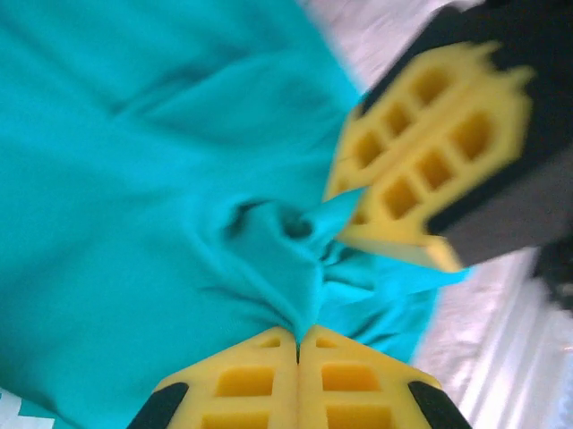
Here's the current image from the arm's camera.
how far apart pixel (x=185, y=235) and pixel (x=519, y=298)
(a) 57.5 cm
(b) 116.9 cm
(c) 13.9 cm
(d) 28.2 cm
(d) 28.2 cm
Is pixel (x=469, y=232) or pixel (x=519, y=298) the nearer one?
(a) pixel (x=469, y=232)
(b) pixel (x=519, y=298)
(a) pixel (x=469, y=232)
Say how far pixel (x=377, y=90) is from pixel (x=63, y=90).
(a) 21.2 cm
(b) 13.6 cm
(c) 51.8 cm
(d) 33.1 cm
(b) 13.6 cm
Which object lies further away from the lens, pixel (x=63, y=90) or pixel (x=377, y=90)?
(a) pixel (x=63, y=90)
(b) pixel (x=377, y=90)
(a) pixel (x=63, y=90)
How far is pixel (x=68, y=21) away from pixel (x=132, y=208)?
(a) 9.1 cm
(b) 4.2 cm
(a) 9.1 cm
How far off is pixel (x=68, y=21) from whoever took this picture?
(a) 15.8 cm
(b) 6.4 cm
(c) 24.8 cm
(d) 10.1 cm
(a) 15.8 cm
